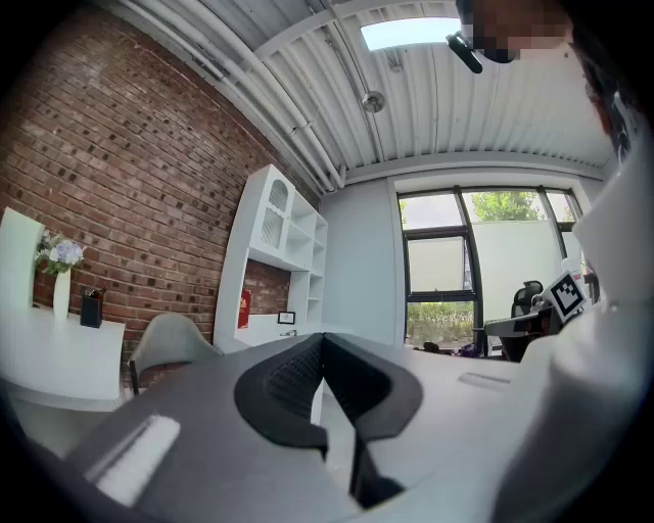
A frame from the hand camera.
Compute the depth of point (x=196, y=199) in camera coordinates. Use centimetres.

approx. 79.4 cm

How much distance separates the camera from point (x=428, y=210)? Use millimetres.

approx. 1964 mm

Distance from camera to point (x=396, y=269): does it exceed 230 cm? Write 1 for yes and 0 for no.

0

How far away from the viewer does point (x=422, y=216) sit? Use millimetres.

approx. 1984 mm

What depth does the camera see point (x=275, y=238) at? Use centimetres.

approx. 103.2 cm

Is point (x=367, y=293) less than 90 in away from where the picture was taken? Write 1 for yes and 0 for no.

1

